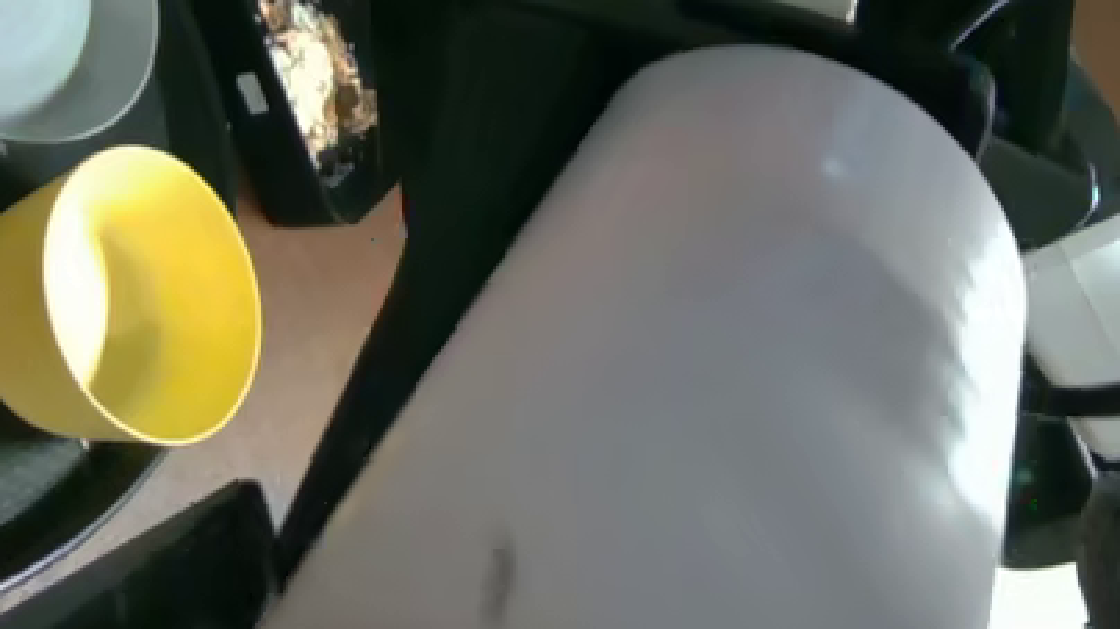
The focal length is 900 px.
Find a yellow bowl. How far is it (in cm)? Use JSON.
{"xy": [112, 306], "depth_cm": 38.4}
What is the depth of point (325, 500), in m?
0.094
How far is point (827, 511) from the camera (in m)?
0.071
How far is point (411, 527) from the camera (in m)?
0.069
